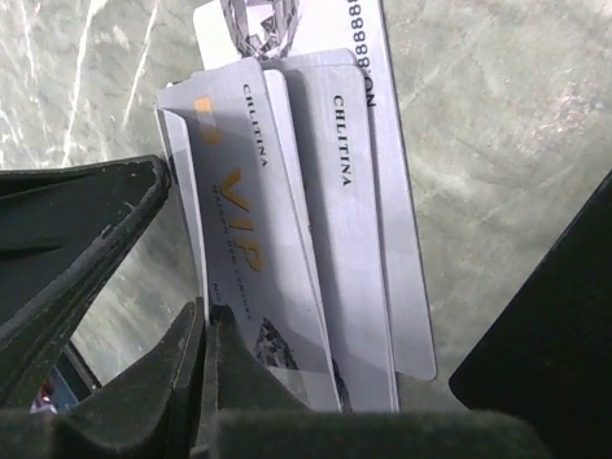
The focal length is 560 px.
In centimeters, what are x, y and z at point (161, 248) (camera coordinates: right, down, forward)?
(-5.0, 0.7, 19.1)

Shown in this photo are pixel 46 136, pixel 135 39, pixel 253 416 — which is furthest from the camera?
pixel 46 136

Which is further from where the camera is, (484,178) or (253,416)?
(484,178)

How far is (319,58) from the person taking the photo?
4.34 inches

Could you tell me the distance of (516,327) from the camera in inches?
3.90

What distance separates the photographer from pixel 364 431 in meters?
0.03

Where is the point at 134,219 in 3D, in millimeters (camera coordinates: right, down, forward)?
(-49, -3, 155)

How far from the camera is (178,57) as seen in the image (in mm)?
144

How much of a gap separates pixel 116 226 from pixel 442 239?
0.09 m

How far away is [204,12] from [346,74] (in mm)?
45

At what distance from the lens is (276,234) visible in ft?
0.44

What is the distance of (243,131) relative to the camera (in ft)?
0.43

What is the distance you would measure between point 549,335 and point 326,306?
51 millimetres

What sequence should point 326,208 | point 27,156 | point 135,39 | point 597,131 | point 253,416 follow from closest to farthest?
1. point 253,416
2. point 597,131
3. point 326,208
4. point 135,39
5. point 27,156

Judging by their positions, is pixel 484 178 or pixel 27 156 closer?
pixel 484 178

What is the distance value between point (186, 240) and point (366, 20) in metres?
0.10

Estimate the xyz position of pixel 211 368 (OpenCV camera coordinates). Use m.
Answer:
(-0.016, 0.024, 0.096)

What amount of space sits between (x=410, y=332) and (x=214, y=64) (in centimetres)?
7.6

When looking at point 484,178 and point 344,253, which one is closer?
point 484,178

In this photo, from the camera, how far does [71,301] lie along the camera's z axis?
0.482 ft

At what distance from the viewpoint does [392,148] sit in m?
0.11

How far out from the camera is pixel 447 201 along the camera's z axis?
10.4 centimetres
